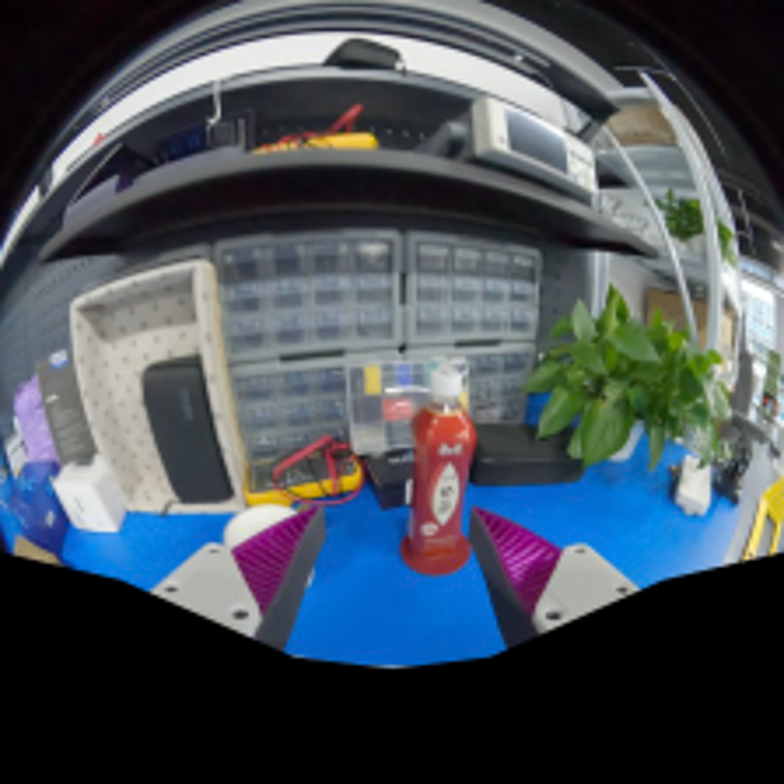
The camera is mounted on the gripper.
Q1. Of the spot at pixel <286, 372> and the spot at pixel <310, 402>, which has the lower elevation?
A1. The spot at pixel <310, 402>.

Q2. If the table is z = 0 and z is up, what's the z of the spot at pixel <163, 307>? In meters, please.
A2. 0.309 m.

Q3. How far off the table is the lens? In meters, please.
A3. 0.311 m.

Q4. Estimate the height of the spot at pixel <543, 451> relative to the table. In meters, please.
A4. 0.069 m.

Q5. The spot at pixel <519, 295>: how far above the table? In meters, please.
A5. 0.295 m.

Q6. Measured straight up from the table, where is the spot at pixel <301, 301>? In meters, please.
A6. 0.287 m.

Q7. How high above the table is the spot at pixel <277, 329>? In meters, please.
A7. 0.250 m.

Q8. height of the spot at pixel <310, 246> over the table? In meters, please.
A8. 0.369 m.

